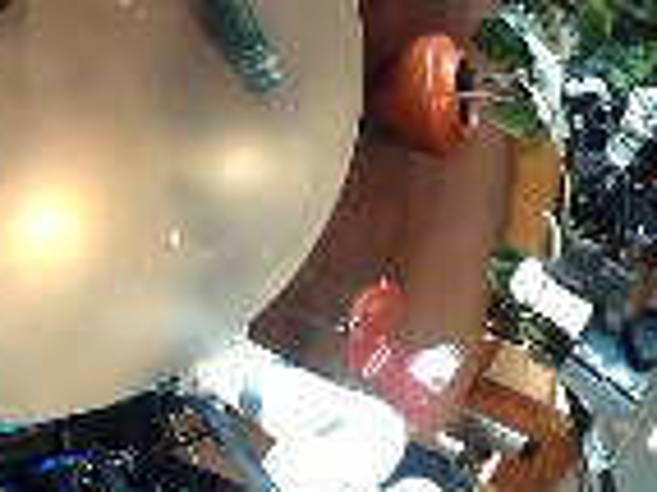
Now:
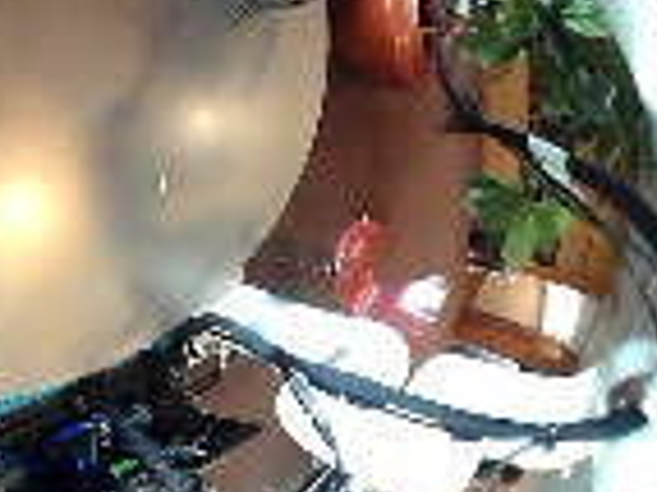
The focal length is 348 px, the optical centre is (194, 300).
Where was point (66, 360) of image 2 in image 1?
[65, 396]
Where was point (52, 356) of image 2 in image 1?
[51, 390]
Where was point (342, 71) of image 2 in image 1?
[377, 131]
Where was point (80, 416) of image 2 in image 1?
[65, 450]
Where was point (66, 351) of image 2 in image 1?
[65, 387]
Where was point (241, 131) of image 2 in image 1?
[257, 197]
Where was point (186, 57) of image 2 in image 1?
[217, 111]
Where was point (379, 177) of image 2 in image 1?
[401, 241]
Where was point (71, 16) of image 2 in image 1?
[108, 58]
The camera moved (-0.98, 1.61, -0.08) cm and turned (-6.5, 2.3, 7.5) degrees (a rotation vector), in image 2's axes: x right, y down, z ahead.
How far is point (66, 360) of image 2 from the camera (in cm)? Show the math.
In image 1: (65, 396)
Lens distortion: too large to triangulate
Depth by eye ≈ 36.1 cm
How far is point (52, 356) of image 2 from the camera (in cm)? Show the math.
In image 1: (51, 390)
Lens distortion: too large to triangulate
Depth by eye ≈ 34.8 cm
